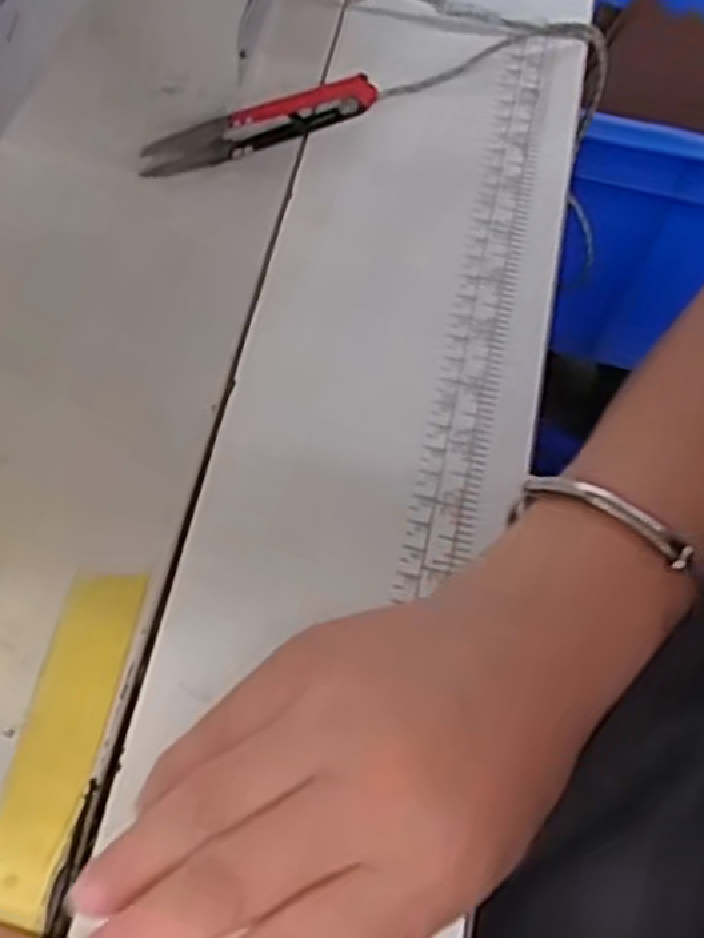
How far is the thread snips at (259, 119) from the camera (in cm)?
43.6
